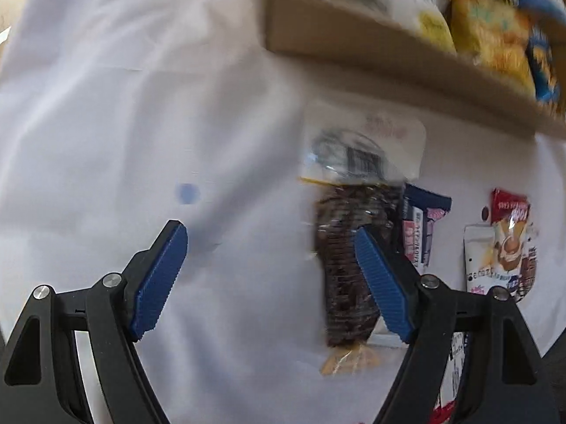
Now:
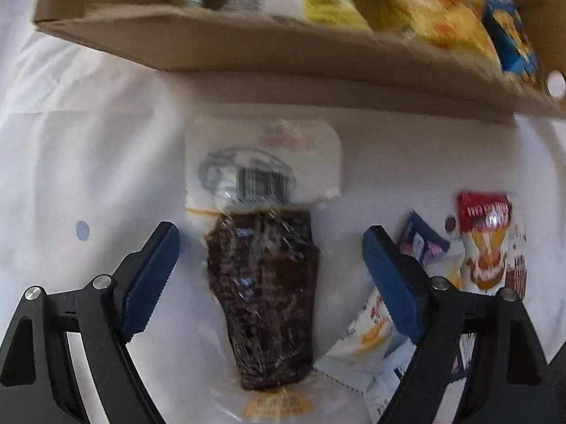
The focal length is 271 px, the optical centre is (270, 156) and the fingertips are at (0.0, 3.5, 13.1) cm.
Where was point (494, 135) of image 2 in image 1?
[520, 148]
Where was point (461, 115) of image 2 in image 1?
[500, 128]
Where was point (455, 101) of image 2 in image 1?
[495, 115]
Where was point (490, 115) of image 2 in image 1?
[520, 131]
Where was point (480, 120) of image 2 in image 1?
[512, 134]
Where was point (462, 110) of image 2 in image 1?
[499, 124]
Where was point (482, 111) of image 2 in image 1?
[515, 127]
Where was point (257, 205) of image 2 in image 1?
[364, 179]
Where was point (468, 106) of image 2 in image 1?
[503, 121]
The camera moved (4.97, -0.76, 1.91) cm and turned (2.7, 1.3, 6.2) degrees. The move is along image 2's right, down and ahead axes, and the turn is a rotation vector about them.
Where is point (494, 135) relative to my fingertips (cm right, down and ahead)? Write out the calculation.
In image 1: (520, 148)
Lens distortion: too large to triangulate
Depth by eye ≈ 13.6 cm
Right of the camera ≈ 15.3 cm
Down from the camera ≈ -1.4 cm
Offset = (right, down, depth) - fingertips = (15.3, -1.4, 13.6) - (0.0, 3.5, 13.1) = (15.3, -4.9, 0.5) cm
Would closing now pinch that exact spot? no
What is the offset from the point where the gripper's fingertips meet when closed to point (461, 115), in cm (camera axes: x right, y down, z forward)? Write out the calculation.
In image 1: (500, 128)
Lens distortion: too large to triangulate
Depth by eye ≈ 13.6 cm
Right of the camera ≈ 11.9 cm
Down from the camera ≈ -2.5 cm
Offset = (right, down, depth) - fingertips = (11.9, -2.5, 13.6) - (0.0, 3.5, 13.1) = (11.9, -6.0, 0.5) cm
Would closing now pinch that exact spot? no
